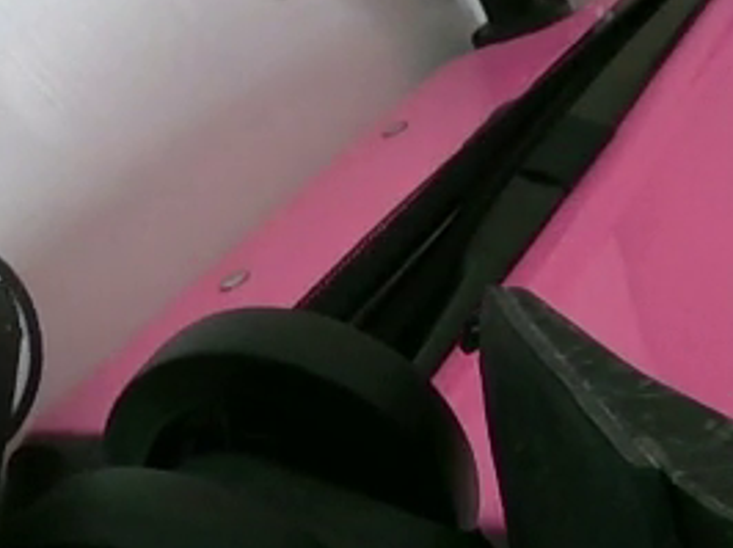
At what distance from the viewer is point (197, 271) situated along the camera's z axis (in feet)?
1.173

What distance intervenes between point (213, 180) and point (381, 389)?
0.237 m

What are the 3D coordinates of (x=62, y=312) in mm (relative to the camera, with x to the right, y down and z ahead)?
(-91, 11, 316)

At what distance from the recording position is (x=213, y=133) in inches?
14.53

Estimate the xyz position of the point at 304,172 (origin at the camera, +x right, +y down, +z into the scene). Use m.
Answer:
(-0.024, -0.039, 0.403)

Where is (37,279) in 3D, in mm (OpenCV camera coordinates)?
(-96, 2, 310)

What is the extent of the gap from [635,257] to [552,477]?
0.138 m

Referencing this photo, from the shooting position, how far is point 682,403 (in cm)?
10.3

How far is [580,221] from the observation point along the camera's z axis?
0.242 m

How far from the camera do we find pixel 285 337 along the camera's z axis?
14.4 cm

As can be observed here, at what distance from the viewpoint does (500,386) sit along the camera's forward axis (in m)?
0.125

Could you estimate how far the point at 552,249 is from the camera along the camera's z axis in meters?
0.236

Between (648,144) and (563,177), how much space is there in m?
0.023

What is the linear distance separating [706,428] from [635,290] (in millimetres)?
132

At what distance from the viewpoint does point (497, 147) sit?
0.282m

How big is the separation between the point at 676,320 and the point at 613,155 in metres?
0.058

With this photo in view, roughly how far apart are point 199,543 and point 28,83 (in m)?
0.235

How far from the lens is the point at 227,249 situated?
36.9 cm
